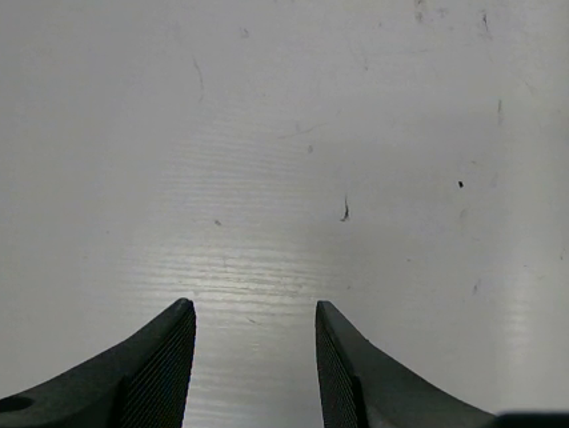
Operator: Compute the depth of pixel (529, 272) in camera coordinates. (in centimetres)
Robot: 27.8 cm
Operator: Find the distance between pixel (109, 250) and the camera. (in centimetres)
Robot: 27.8 cm
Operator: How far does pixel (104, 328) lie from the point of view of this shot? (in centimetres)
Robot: 26.7 cm
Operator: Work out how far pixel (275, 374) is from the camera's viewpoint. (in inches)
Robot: 10.3 in
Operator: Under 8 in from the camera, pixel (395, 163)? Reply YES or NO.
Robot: NO
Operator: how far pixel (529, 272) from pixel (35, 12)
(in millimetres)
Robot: 321 mm
